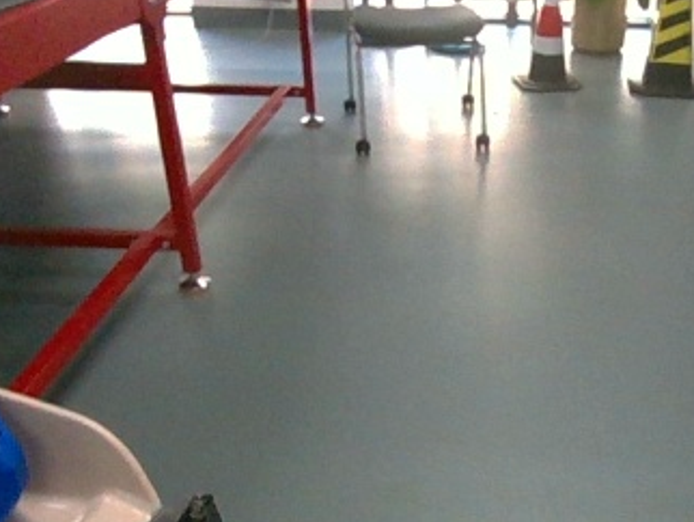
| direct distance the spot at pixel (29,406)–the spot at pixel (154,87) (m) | 1.92 |
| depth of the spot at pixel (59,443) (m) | 0.30 |
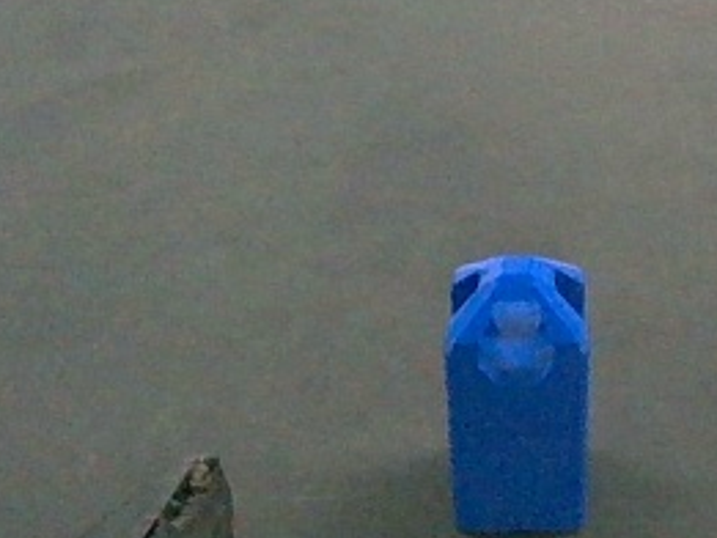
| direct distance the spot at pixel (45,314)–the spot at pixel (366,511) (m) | 0.21 |
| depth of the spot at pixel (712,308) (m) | 0.49 |
